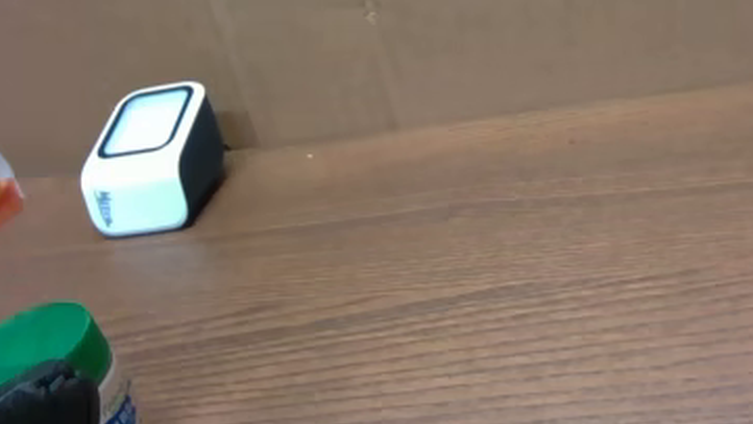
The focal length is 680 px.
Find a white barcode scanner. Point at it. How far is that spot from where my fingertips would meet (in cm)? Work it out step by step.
Where the fingertips would meet: at (441, 398), depth ≈ 9.5 cm
White barcode scanner: at (153, 172), depth ≈ 53.9 cm
Forward = object depth - fingertip depth = 53.9 - 9.5 = 44.4 cm
Right of the fingertips ≈ -23.1 cm
Down from the fingertips ≈ -1.7 cm
Distance = √(forward² + right² + down²) = √(44.4² + (-23.1)² + (-1.7)²) = 50.1 cm
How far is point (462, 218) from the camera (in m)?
0.483
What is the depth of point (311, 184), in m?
0.583
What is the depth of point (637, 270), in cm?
39.3
